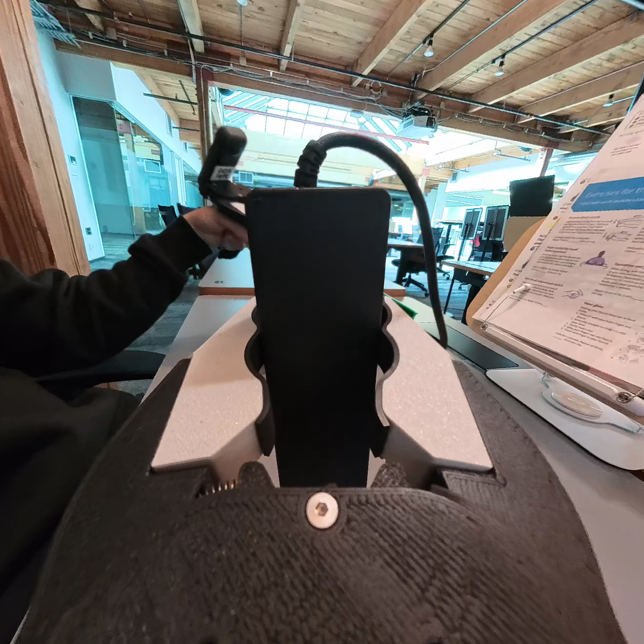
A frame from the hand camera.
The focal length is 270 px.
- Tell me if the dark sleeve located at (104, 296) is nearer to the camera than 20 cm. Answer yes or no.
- No.
